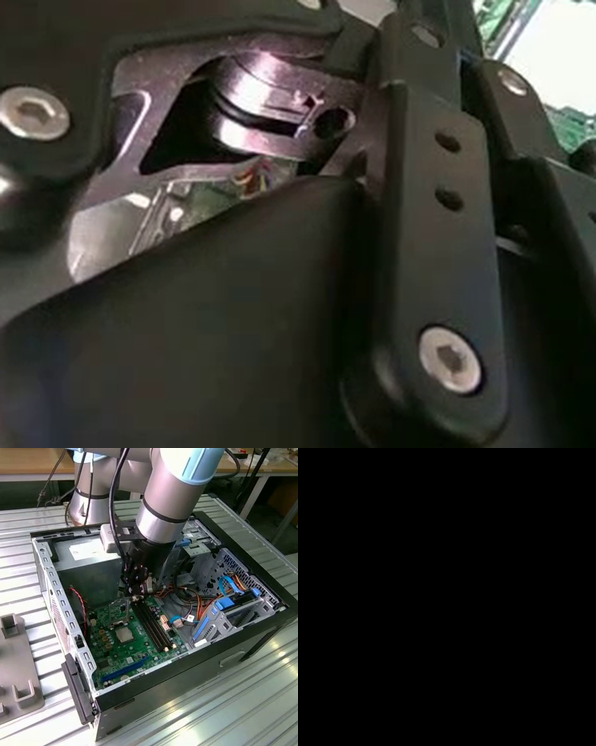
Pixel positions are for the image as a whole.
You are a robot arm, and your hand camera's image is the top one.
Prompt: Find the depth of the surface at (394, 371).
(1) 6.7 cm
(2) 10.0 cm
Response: 1

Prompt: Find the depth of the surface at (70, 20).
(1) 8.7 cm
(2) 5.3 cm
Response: 1

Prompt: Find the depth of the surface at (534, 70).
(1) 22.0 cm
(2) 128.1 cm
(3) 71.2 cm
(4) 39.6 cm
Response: 1

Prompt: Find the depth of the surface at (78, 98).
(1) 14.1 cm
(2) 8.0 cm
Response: 2

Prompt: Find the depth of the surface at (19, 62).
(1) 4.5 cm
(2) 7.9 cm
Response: 2

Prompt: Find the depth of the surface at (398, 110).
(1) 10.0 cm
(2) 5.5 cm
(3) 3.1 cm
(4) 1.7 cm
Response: 1

